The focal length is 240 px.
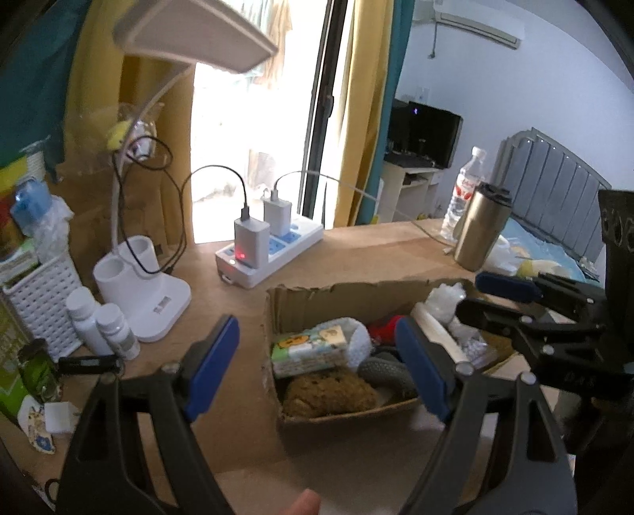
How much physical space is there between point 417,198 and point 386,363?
156.4cm

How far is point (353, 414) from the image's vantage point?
0.13 metres

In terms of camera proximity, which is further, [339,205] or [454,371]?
[339,205]

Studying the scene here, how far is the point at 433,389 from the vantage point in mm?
69

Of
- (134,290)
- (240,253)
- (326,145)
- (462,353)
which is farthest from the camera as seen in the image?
(326,145)

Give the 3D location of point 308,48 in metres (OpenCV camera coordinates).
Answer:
(-0.046, -1.312, 1.116)

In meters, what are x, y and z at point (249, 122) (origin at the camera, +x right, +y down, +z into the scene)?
(-0.439, -0.884, 1.392)

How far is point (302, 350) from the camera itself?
0.19 metres

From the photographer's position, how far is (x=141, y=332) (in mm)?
208

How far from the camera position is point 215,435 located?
0.15m

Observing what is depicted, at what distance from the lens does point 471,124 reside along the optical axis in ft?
5.03

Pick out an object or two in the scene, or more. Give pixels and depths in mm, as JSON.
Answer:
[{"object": "cartoon-printed tissue pack", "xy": [307, 349], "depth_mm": 189}, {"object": "cardboard box", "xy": [345, 293], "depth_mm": 244}]

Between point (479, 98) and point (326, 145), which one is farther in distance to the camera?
point (479, 98)

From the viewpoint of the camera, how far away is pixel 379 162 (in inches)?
43.41

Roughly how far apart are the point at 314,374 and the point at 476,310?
133 millimetres

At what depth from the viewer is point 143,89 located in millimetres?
259

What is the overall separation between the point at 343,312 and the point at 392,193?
1.17m

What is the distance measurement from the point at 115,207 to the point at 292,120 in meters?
1.44
